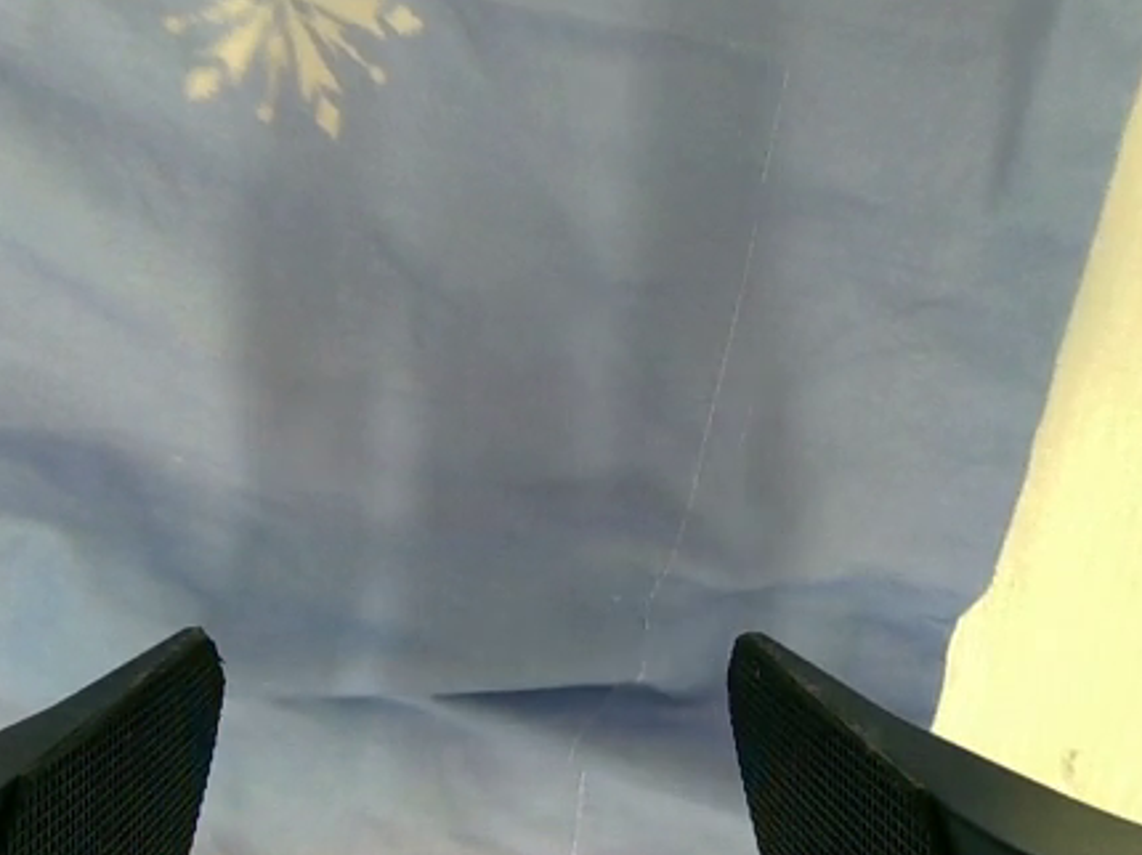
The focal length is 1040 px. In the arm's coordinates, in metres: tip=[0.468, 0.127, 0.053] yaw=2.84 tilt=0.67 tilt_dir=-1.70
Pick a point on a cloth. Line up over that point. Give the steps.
Cloth: pixel (474, 306)
Spot straight below the gripper: (496, 598)
Error right in the picture ≈ -0.005 m
Error up in the picture ≈ 0.049 m
Picture right, in the arm's axes = (cos(yaw), sin(yaw)) = (cos(2.84), sin(2.84)) = (-0.955, 0.297)
Picture up, in the arm's axes = (-sin(yaw), cos(yaw)) = (-0.297, -0.955)
Move = error right × picture right + error up × picture up = -0.005 × (-0.955, 0.297) + 0.049 × (-0.297, -0.955) = (-0.010, -0.048) m
Target = tip + move = (0.468, 0.127) + (-0.010, -0.048) = (0.458, 0.079) m
Length of the move = √((-0.010)² + (-0.048)²) = 0.049 m
Lined up before moving (within 0.02 m)? 0.049 ≥ 0.02, so no
